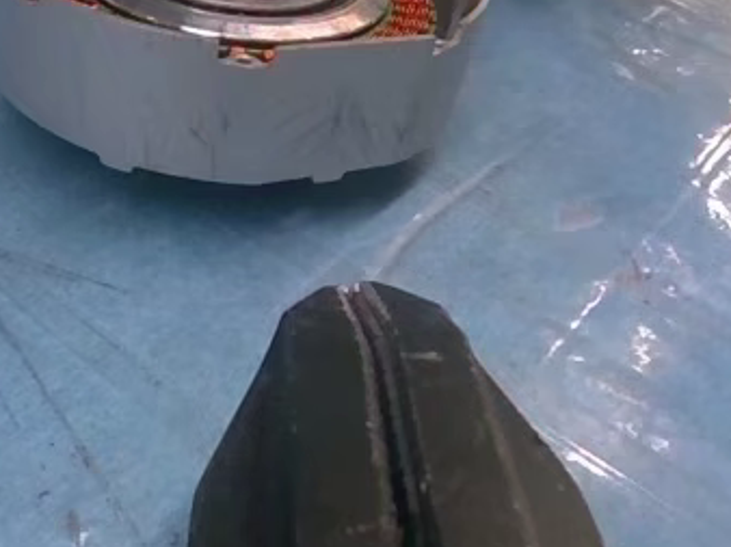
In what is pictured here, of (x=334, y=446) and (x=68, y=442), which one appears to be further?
(x=68, y=442)

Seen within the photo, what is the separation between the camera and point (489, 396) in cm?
7.6

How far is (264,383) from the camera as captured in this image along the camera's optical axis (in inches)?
3.31

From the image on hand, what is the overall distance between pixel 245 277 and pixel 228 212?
1.7 cm

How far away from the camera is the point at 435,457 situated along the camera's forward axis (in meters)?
0.067

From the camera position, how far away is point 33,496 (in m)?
0.096

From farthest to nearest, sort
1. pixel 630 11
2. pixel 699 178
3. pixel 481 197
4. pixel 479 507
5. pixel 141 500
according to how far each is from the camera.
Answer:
1. pixel 630 11
2. pixel 699 178
3. pixel 481 197
4. pixel 141 500
5. pixel 479 507

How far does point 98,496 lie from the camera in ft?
0.321

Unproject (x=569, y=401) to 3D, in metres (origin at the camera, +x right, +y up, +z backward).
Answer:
(0.029, -0.019, -0.129)

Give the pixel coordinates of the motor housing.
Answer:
(217, 39)

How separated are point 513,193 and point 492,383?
0.305 feet

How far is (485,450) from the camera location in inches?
2.71

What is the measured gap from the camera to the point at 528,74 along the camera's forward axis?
0.687 ft

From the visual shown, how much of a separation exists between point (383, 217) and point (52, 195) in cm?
5.7

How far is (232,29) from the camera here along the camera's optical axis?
0.453 feet

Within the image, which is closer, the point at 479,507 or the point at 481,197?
the point at 479,507

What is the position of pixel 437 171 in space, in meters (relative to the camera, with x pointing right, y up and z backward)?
(0.014, 0.020, -0.168)
